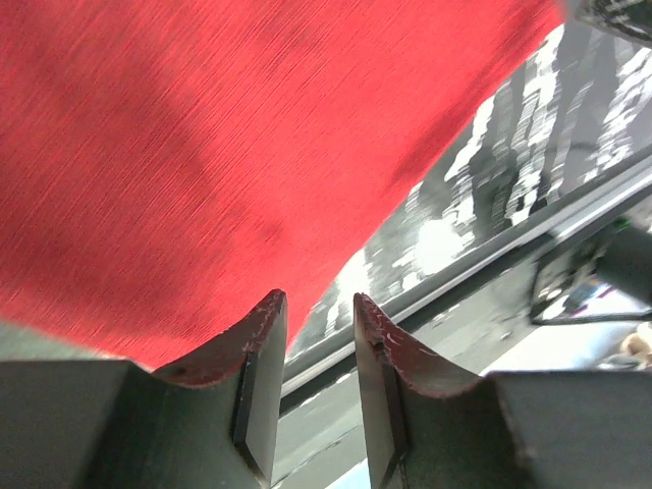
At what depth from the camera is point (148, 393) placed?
1.69 inches

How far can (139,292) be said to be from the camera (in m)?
0.155

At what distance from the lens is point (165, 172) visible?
13.8 centimetres

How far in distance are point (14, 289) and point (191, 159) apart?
7.3 centimetres

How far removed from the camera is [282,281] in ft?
0.625

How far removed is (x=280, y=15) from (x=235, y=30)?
0.017 meters

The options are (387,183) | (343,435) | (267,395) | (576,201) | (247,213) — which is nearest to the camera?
(267,395)

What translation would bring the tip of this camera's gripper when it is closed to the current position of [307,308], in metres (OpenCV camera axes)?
(-0.009, 0.012, 0.059)

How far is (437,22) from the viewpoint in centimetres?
16.7

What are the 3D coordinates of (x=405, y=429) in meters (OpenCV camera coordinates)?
(0.012, 0.028, 0.061)

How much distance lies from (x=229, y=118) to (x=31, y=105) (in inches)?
2.27

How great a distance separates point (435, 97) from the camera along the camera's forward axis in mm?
183

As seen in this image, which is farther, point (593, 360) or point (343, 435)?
point (593, 360)

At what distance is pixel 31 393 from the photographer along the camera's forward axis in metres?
0.033

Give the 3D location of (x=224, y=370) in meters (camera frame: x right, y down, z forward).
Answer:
(-0.019, 0.023, 0.074)

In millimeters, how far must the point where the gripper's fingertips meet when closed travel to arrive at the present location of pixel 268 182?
52

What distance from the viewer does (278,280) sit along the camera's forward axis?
0.189m

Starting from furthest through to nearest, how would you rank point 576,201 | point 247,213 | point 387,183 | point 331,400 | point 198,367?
1. point 576,201
2. point 331,400
3. point 387,183
4. point 247,213
5. point 198,367

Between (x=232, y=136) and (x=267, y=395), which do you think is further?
(x=232, y=136)

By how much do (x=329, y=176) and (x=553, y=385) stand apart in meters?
0.150

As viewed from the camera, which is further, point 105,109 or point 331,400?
point 331,400

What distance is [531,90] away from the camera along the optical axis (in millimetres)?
228

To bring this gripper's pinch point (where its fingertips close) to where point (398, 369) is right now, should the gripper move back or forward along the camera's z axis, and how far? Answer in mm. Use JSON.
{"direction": "back", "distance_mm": 72}

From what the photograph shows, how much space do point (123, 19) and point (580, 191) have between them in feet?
1.173

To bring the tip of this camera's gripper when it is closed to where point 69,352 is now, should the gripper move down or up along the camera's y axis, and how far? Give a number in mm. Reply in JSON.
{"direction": "down", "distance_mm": 22}

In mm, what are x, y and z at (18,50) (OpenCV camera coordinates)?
(-81, -52, 103)

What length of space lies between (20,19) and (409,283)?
0.716ft
